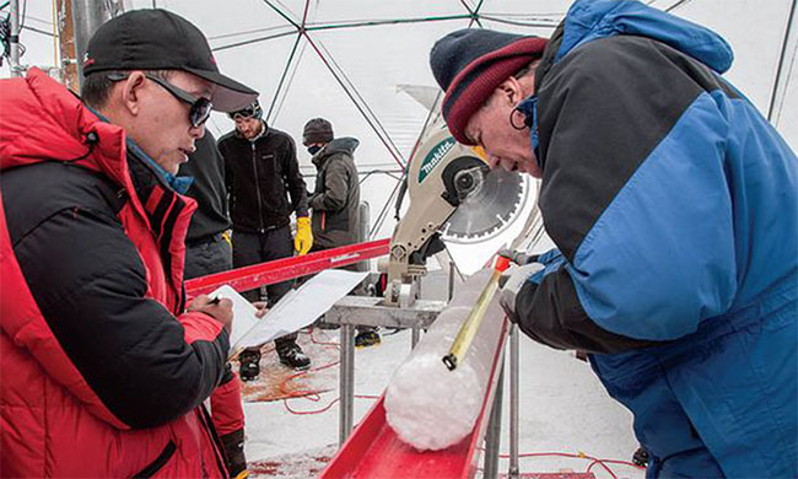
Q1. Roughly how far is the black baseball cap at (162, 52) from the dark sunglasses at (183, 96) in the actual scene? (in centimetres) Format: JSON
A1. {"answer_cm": 6.7}

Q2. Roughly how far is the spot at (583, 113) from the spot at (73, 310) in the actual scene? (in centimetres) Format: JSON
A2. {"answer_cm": 64.7}

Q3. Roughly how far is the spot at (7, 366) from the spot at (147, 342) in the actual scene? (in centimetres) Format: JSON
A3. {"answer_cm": 16.1}

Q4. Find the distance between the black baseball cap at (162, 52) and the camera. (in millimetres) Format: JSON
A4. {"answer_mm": 965}

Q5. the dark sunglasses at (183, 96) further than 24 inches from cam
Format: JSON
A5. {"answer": true}

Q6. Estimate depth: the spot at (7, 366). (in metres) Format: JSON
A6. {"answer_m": 0.814}

